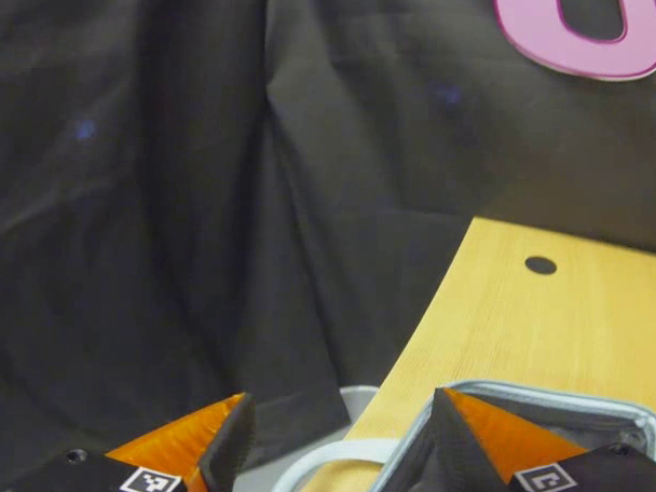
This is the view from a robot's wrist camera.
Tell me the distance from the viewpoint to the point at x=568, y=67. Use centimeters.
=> The point at x=568, y=67 sits about 35.7 cm away.
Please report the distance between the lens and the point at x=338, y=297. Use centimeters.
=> It's 85.7 cm away.
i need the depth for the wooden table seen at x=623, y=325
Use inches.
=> Close to 12.6 in.
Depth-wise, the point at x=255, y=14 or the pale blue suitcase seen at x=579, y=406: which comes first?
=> The pale blue suitcase seen at x=579, y=406, it seems.
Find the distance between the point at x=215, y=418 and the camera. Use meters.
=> Approximately 0.114 m.
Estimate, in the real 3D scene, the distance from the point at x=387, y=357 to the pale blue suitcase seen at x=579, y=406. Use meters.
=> Straight line: 0.776 m.
